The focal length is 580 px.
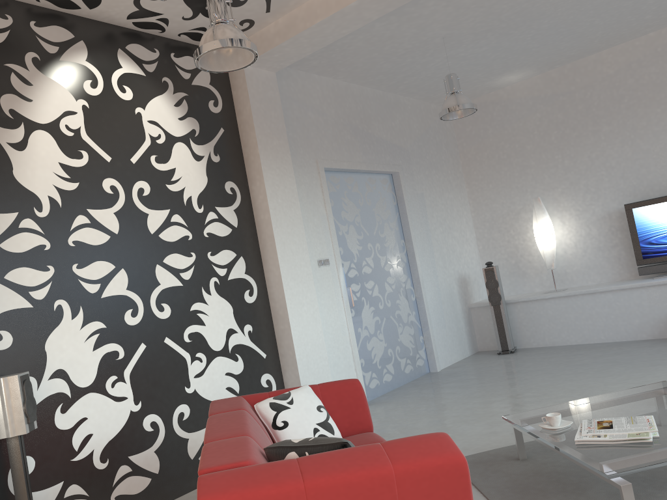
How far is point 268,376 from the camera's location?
16.1ft

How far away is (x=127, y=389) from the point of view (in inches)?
154

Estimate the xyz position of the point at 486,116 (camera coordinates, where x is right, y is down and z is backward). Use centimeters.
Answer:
(217, -189, -818)

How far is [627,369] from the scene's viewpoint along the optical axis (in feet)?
17.6

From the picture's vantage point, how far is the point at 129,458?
3.85 metres

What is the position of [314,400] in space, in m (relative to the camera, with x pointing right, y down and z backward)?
(-0.11, 0.88, -3.37)

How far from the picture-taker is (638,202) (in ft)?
22.4

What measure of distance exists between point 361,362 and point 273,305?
57.9 inches

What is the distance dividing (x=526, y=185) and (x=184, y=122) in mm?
5011

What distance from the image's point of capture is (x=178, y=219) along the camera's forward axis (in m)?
4.49

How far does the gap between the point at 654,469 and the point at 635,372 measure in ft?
7.81

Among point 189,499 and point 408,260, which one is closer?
point 189,499

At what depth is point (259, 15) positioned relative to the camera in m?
4.62

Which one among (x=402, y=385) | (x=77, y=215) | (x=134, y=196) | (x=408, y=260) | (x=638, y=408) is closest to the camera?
(x=638, y=408)

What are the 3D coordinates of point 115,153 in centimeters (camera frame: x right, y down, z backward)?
(-157, -70, -417)

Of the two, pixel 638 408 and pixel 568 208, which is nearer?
pixel 638 408

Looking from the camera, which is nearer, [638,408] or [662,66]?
[638,408]

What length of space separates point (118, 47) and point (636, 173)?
5.98 metres

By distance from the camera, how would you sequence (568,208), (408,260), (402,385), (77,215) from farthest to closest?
(568,208)
(408,260)
(402,385)
(77,215)

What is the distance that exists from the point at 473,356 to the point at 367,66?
12.8 feet

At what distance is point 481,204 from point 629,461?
6.08 metres

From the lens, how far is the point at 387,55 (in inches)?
236

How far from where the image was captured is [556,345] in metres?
7.21
